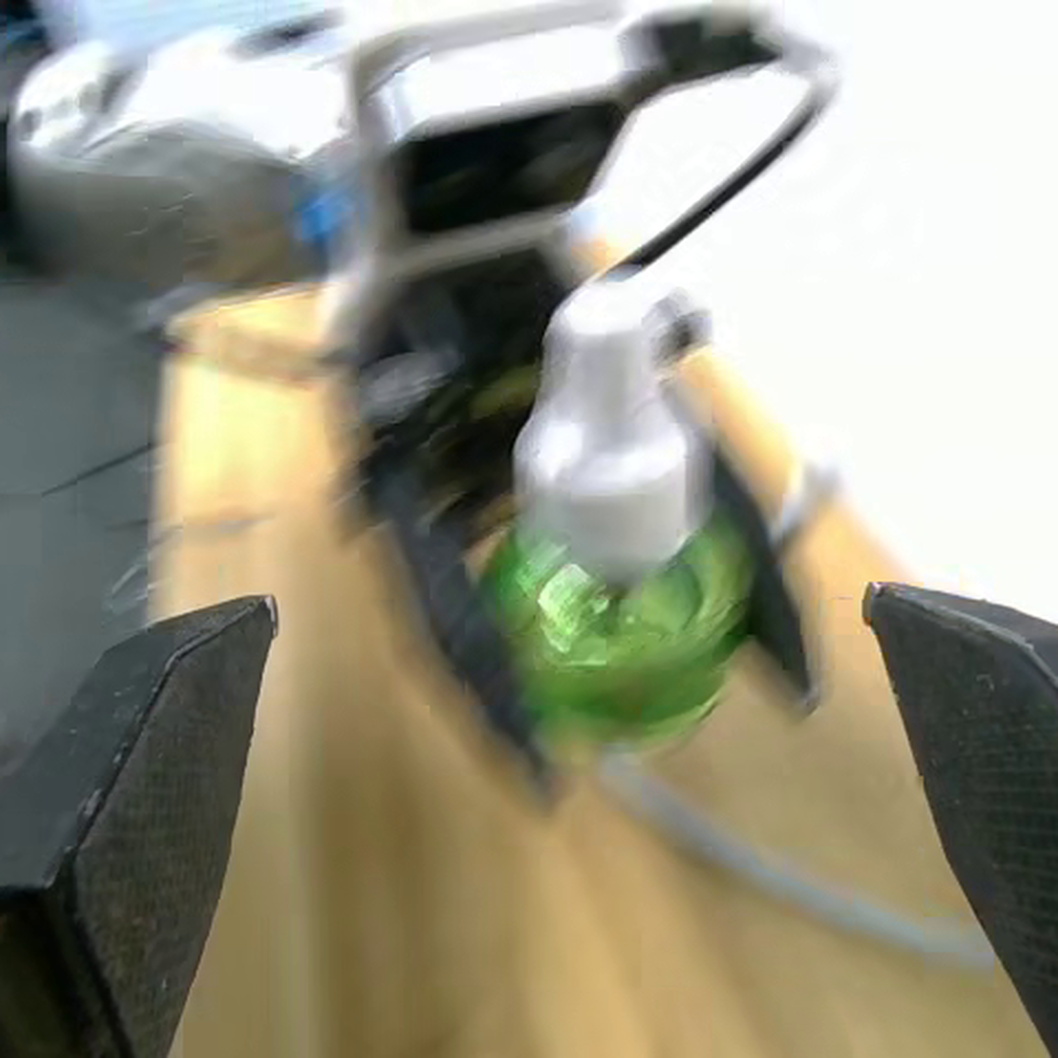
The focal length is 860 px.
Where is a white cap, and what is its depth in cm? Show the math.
Pixel: (611, 461)
Opposite edges: (613, 278), (613, 580)
Apparent size = 580 - 278 = 302 px
Real size ≈ 5.1 cm
Distance from the camera = focal length * real size / apparent size = 860 * 5.1 / 302 = 14.5 cm
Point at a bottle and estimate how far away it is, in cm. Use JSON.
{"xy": [616, 585], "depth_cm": 15.1}
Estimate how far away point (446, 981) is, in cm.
24.4
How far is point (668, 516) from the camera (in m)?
0.141
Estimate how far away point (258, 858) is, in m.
0.278
